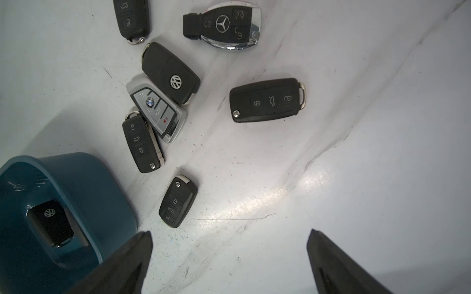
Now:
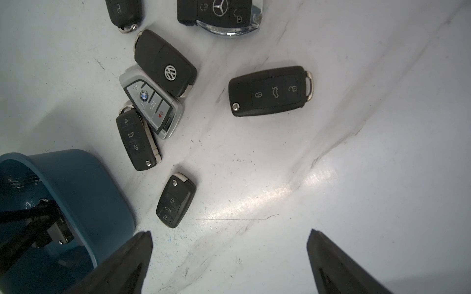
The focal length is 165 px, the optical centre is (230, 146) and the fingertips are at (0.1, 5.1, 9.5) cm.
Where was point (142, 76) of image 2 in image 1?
[149, 85]
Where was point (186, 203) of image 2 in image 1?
[188, 204]
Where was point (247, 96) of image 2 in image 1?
[247, 104]
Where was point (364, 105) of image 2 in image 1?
[351, 114]
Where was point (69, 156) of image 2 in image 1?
[74, 159]
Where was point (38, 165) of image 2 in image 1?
[47, 167]
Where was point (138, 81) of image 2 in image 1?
[145, 88]
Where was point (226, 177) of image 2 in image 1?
[226, 179]
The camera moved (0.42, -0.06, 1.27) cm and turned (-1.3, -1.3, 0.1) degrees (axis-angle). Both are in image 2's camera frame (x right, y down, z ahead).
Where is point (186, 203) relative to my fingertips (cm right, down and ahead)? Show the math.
Match in image 1: (188, 204)
Lens distortion: small
Corrected for the turn = (188, 204) rotated by (1.3, 1.3, -0.1) degrees = (192, 200)
Shift in x = 192 − 186 = 6 px, too small to triangulate
Depth by eye ≈ 18.0 cm
Right of the camera ≈ -4.8 cm
Down from the camera ≈ 5.8 cm
Offset = (right, down, depth) − fingertips = (-4.8, 5.8, 18.0) − (0.1, 5.1, 9.5) = (-4.9, 0.7, 8.5) cm
Would closing now pinch that exact spot? no
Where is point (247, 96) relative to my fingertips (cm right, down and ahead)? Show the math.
Match in image 1: (247, 104)
Lens distortion: small
Corrected for the turn = (247, 104) rotated by (1.3, 1.3, -0.1) degrees = (251, 100)
Shift in x = 251 − 247 = 4 px, too small to triangulate
Depth by eye ≈ 14.0 cm
Right of the camera ≈ 1.5 cm
Down from the camera ≈ -4.0 cm
Offset = (right, down, depth) − fingertips = (1.5, -4.0, 14.0) − (0.1, 5.1, 9.5) = (1.4, -9.1, 4.5) cm
Would closing now pinch that exact spot? no
